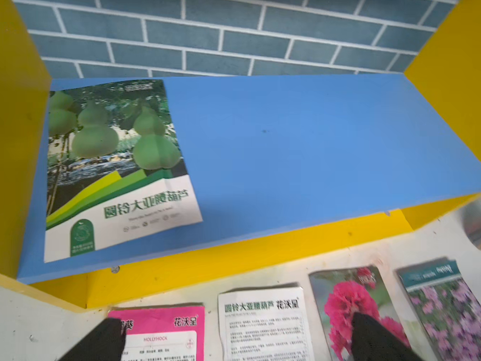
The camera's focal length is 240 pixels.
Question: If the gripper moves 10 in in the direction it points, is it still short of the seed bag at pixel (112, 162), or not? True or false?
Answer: false

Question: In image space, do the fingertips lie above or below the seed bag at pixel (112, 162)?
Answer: below

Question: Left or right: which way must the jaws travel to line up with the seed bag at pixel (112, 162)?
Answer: left

